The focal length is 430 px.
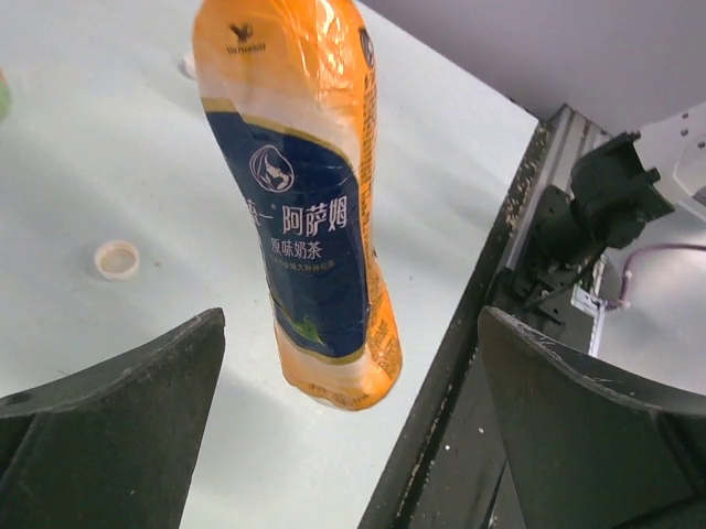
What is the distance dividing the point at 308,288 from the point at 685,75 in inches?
27.27

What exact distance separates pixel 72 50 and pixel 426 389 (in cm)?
49.1

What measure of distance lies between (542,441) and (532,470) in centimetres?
1.1

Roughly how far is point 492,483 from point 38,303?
38.5cm

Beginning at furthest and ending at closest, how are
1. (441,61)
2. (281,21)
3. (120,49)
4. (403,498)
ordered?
(441,61) > (120,49) > (403,498) > (281,21)

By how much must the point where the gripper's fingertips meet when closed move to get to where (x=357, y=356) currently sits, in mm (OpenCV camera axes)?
(2, 22, 44)

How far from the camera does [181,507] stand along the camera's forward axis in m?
0.12

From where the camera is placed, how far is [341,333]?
18.6 centimetres

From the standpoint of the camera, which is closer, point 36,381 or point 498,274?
point 36,381

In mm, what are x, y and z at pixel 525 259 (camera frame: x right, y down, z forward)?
(191, -10, 486)

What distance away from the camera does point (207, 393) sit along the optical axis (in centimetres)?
13.3

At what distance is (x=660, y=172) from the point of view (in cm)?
37.7

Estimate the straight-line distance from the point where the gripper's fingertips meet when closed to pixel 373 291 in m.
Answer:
0.04

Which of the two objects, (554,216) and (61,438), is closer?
(61,438)

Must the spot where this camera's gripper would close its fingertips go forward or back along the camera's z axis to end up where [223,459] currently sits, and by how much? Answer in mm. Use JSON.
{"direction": "forward", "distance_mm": 158}

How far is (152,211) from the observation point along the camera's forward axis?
1.256 ft

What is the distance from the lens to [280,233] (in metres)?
0.16

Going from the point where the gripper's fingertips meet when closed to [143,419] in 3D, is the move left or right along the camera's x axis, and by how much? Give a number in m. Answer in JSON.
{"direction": "left", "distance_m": 0.045}

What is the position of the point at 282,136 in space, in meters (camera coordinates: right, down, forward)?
(-0.024, -0.042, 0.138)

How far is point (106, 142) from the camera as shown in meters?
0.40

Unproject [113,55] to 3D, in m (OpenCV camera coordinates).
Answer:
(-0.259, -0.226, 0.454)

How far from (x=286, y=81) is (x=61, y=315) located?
0.29m

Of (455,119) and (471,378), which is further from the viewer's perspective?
(455,119)

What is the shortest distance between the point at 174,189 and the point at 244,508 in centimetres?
27.8

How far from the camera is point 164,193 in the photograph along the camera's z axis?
0.40m

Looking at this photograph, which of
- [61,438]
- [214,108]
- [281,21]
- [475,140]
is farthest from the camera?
[475,140]

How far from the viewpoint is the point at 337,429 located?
0.34 metres
